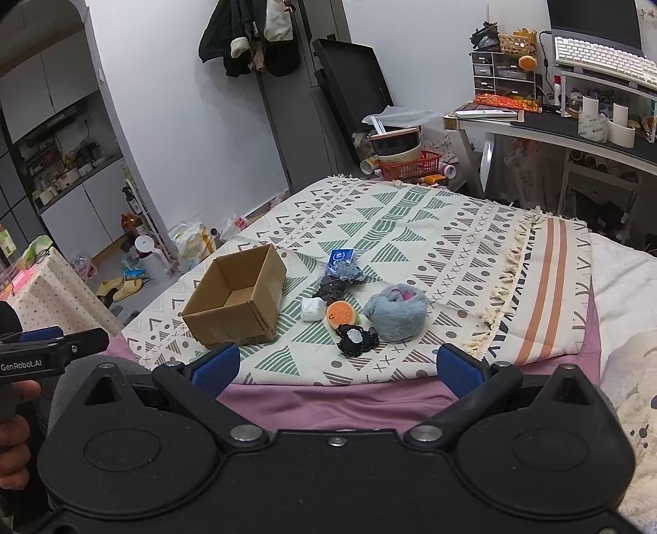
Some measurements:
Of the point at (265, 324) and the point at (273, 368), the point at (265, 324) is higher.
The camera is 0.40 m above the bed.
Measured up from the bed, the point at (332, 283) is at 0.04 m.
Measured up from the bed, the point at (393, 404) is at 0.00 m.
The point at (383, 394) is 0.00 m above the bed.
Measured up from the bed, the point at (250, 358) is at 0.02 m.
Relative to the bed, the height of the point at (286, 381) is 0.02 m.
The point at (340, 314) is 0.03 m above the bed.
